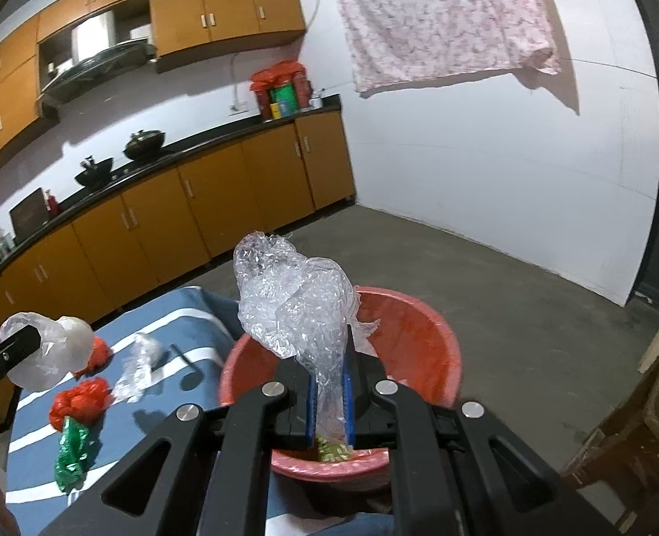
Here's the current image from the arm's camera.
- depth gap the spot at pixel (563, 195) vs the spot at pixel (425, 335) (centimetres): 46
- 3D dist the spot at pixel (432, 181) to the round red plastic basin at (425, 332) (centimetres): 129
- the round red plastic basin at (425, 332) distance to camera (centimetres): 34
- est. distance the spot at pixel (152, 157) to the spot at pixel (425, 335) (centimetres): 189
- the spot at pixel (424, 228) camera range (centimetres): 158
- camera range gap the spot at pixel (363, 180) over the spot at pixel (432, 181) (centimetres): 53
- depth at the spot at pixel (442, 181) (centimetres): 135
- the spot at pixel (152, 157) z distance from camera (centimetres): 146
